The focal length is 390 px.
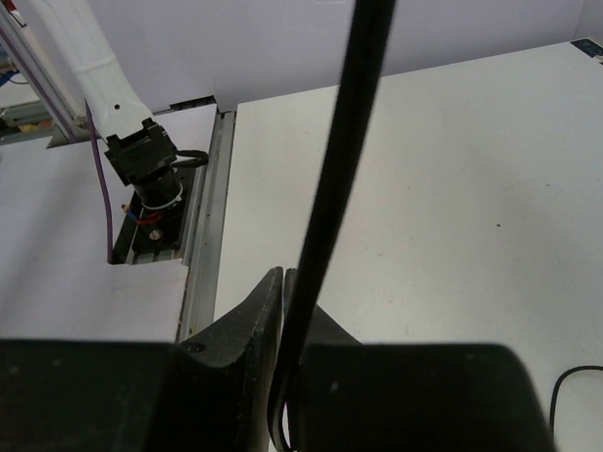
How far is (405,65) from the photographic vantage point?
2.594ft

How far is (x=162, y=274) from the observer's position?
0.500 meters

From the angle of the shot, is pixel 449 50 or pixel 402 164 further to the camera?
pixel 449 50

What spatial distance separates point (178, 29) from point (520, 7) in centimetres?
64.5

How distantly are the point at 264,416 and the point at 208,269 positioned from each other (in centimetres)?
45.2

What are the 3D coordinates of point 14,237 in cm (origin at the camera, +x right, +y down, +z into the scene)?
(-46.2, 1.9, 60.9)

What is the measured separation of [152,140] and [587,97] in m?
0.666

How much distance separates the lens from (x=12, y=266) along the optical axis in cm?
56.3

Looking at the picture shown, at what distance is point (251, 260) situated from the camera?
19.39 inches

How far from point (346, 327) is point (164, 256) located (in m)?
0.272

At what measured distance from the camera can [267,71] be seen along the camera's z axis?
787 mm

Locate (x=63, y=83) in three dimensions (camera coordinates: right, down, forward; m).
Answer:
(-0.463, -0.276, 0.742)

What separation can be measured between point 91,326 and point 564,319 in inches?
20.51

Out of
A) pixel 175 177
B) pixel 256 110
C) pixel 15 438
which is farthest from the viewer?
pixel 256 110

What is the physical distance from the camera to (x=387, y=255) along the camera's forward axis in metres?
0.461

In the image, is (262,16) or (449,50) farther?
(449,50)

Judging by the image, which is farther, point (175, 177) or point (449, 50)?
point (449, 50)

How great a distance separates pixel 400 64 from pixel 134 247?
621 millimetres

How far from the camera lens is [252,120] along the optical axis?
29.03 inches

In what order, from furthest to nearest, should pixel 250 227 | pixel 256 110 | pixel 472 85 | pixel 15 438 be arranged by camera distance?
pixel 256 110, pixel 472 85, pixel 250 227, pixel 15 438

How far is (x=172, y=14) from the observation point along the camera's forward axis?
27.64 inches

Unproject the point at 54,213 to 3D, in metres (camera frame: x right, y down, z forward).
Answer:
(-0.414, -0.021, 0.637)

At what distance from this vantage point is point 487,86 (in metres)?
0.682
